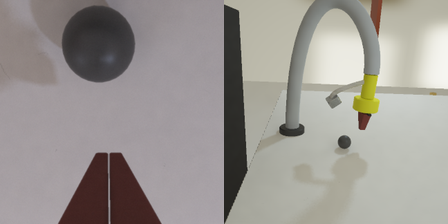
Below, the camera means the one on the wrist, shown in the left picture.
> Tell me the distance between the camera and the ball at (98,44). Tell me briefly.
About 10.0 cm.
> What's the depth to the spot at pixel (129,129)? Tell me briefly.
Somewhere near 18.3 cm.
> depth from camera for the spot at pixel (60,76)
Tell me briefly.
Around 15.4 cm.
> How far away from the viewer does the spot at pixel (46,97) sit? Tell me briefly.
Close to 16.4 cm.
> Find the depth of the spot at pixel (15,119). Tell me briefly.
Roughly 17.5 cm.
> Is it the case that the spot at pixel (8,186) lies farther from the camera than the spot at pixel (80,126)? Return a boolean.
true
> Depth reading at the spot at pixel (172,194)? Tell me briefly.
Maybe 23.9 cm.
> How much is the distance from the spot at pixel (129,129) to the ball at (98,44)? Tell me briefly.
Somewhere around 9.9 cm.
